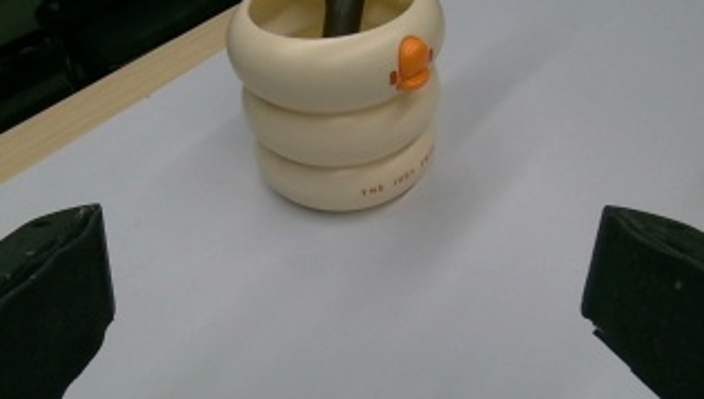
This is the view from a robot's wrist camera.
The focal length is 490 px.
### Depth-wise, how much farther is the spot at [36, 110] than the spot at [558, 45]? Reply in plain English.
Roughly 116.2 cm.

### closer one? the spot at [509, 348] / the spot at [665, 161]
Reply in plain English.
The spot at [509, 348] is closer to the camera.

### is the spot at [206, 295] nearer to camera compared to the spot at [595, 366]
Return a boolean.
False

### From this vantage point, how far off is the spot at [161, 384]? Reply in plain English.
20.2 cm from the camera.

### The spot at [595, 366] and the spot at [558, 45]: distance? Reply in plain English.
I get 25.3 cm.

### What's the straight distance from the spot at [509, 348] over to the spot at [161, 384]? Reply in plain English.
Around 15.1 cm.

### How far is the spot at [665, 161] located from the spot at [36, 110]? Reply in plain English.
My estimate is 176.8 cm.

